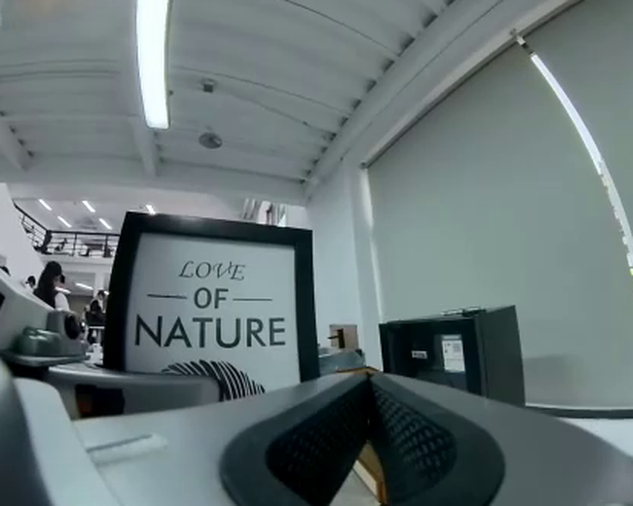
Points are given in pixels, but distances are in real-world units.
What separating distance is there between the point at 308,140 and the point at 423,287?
6.205 feet

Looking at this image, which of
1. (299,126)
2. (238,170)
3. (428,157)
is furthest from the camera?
(238,170)

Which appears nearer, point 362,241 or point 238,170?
point 362,241

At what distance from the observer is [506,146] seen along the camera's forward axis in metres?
0.933

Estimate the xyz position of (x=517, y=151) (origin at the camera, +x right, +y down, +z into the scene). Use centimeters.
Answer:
(102.5, -56.7, 87.5)

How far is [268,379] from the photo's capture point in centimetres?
16.2

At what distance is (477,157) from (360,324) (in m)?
1.507

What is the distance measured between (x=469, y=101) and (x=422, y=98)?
1.187 ft

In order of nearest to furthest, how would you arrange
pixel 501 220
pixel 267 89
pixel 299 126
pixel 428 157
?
1. pixel 501 220
2. pixel 428 157
3. pixel 267 89
4. pixel 299 126

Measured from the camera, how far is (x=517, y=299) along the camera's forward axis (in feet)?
2.821

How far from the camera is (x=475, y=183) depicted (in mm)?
1122

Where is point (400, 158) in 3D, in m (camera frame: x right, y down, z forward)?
(0.679, -0.804, 1.775)

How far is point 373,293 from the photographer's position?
6.267ft

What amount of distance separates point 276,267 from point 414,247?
1.576 metres

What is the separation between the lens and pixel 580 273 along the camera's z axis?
1.922ft

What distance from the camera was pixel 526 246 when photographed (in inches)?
32.88

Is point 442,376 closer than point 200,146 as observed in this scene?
Yes

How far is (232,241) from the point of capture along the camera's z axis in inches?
7.46

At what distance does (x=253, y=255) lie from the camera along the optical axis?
0.191 meters

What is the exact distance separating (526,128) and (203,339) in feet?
4.975

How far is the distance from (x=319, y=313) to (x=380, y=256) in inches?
42.61

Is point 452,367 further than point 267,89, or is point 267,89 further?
point 267,89

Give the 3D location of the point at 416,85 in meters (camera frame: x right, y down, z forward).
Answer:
(0.673, -1.266, 1.396)
